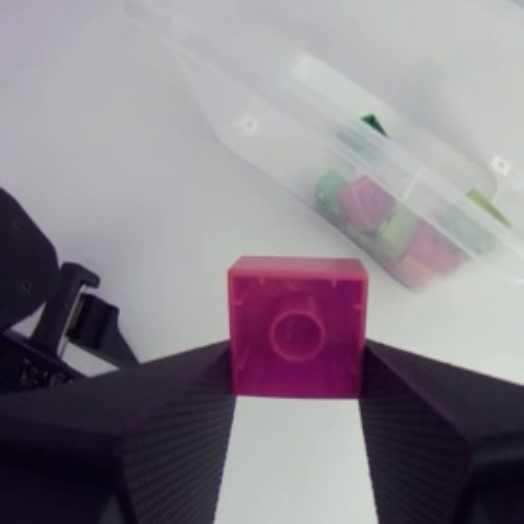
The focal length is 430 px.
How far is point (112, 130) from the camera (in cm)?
38.4
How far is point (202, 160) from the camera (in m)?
0.370
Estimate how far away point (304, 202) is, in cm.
35.3
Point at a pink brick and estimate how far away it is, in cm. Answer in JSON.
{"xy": [299, 312], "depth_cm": 9.2}
